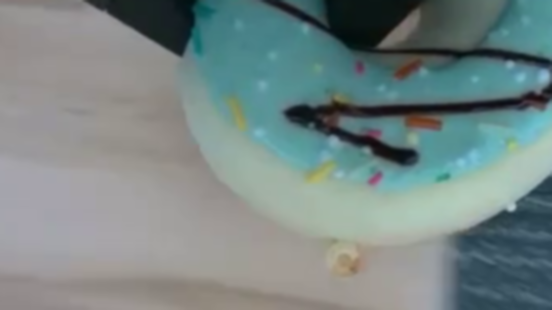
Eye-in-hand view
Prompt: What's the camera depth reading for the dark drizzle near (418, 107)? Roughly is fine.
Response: 8 cm

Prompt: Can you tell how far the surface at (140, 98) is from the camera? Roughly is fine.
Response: 15 cm

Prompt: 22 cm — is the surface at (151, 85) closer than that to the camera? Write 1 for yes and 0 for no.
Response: 1

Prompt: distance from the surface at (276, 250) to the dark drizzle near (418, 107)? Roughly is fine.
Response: 6 cm

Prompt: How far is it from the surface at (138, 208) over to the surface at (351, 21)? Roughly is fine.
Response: 9 cm

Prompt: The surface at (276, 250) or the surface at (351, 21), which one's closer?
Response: the surface at (351, 21)

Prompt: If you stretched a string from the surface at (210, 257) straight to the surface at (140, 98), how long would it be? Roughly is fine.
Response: 5 cm

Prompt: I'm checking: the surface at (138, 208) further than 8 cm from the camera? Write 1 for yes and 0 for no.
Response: 1

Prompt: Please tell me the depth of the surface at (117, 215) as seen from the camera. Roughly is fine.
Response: 14 cm

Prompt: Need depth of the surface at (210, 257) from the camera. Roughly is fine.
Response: 14 cm

